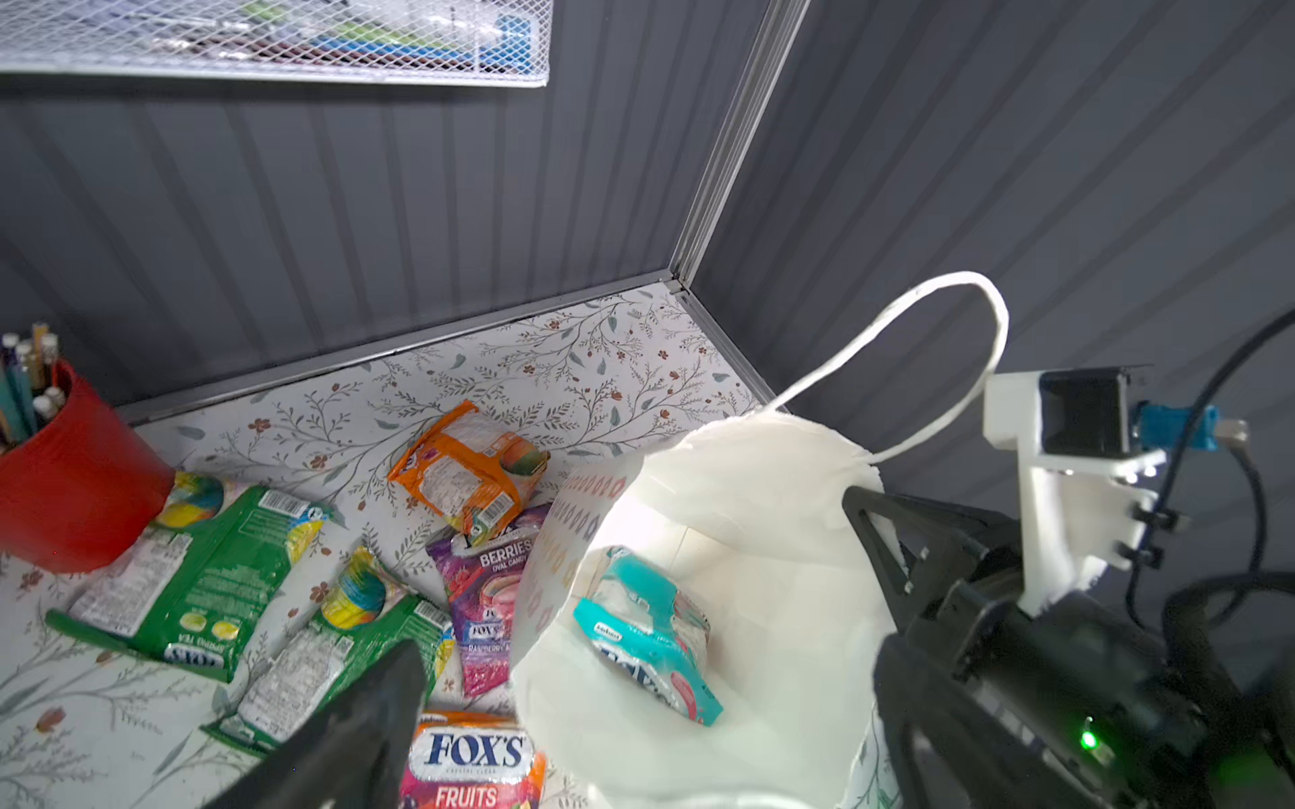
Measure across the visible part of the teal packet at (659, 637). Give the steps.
Physical size ≈ 7.9 cm
Endpoints: (629, 675), (690, 600)
Apparent size = √((690 − 629)² + (675 − 600)²) = 97 px
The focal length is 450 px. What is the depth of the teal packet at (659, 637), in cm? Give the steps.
Distance = focal length × physical size / apparent size = 450 × 7.9 / 97 = 36.6 cm
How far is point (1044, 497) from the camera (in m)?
0.182
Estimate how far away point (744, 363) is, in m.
0.823
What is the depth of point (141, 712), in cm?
35.5
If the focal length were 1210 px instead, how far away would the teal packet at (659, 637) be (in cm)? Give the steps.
Distance = focal length × physical size / apparent size = 1210 × 7.9 / 97 = 98.5 cm
